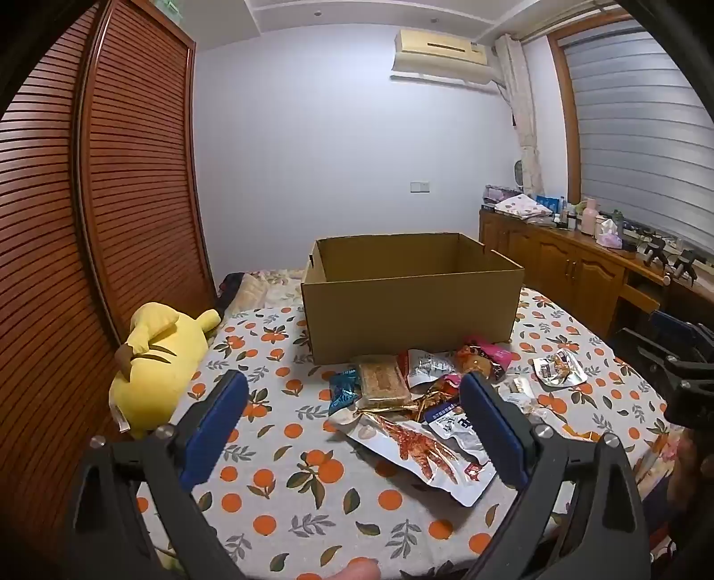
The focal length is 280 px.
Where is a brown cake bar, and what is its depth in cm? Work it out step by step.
Pixel: (381, 379)
Opposite edges: (360, 384), (405, 380)
Apparent size = √((405 - 360)² + (384 - 380)²) = 45 px
Physical size ≈ 5.2 cm
Distance from the camera = focal length × physical size / apparent size = 280 × 5.2 / 45 = 32.4 cm
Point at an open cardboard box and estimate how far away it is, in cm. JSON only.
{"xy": [410, 303], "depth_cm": 33.3}
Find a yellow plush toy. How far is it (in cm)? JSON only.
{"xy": [155, 356], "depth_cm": 46.0}
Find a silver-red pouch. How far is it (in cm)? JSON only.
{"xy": [419, 451], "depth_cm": 21.1}
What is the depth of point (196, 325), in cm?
67.6
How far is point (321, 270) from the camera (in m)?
0.514
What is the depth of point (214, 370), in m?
0.355
